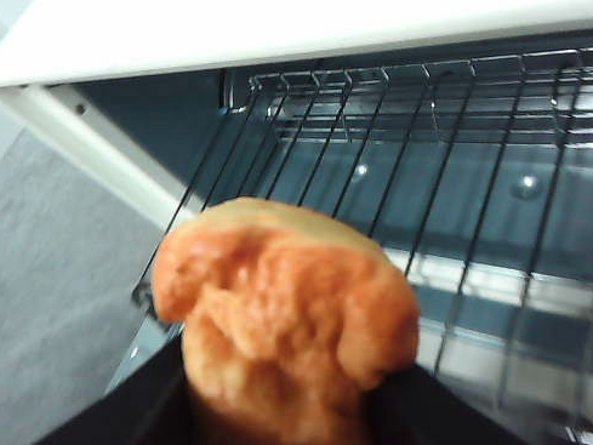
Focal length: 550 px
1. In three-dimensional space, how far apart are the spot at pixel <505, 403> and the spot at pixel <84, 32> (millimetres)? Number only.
242
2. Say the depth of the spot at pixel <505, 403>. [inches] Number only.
10.1
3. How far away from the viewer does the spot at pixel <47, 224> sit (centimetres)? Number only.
56.7
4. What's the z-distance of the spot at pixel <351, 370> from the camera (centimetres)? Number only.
8.7
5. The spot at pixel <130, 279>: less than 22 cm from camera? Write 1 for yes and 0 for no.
0
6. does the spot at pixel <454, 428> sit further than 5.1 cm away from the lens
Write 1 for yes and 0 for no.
1
